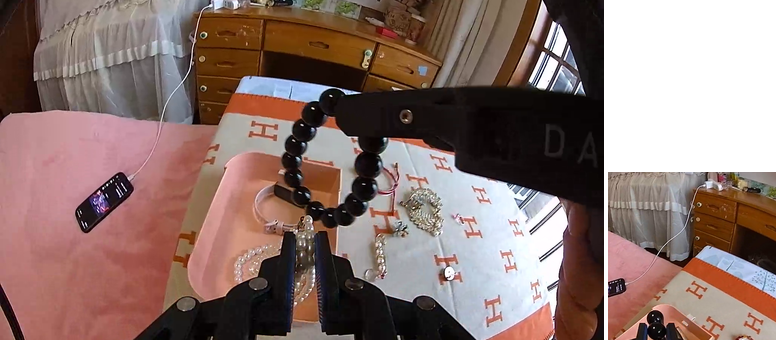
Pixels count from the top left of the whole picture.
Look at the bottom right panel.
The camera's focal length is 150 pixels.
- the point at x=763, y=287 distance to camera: 0.423m
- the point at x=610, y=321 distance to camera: 0.433m
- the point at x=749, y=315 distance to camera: 0.342m
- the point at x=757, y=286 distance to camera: 0.426m
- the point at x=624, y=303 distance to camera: 0.501m
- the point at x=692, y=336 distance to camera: 0.292m
